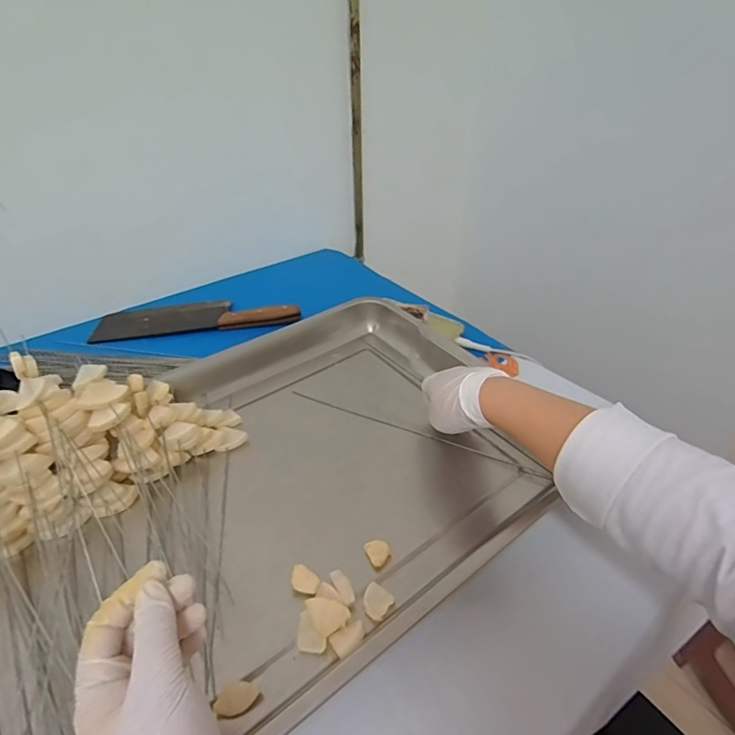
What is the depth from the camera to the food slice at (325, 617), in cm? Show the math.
Opposite edges: (309, 598), (332, 634)
Real size across the line of sight: about 3.4 cm
Size in pixels = sqrt((332 - 309)^2 + (634 - 598)^2) = 43 px
Focal length: about 470 px
Depth = focal length * real size / size in pixels = 470 * 3.4 / 43 = 37.2 cm
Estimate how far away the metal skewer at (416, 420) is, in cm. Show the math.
Opposite edges: (296, 390), (548, 474)
Real size across the line of sight: about 31.1 cm
Size in pixels = sqrt((548 - 296)^2 + (474 - 390)^2) = 266 px
Depth = focal length * real size / size in pixels = 470 * 31.1 / 266 = 55.0 cm
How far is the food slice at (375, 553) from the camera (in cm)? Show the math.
Opposite edges: (370, 541), (383, 567)
Real size across the line of sight: about 2.7 cm
Size in pixels = sqrt((383 - 370)^2 + (567 - 541)^2) = 29 px
Depth = focal length * real size / size in pixels = 470 * 2.7 / 29 = 43.8 cm
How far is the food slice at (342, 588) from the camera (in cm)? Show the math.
Opposite edges: (333, 570), (353, 603)
Real size across the line of sight: about 3.2 cm
Size in pixels = sqrt((353 - 333)^2 + (603 - 570)^2) = 39 px
Depth = focal length * real size / size in pixels = 470 * 3.2 / 39 = 38.6 cm
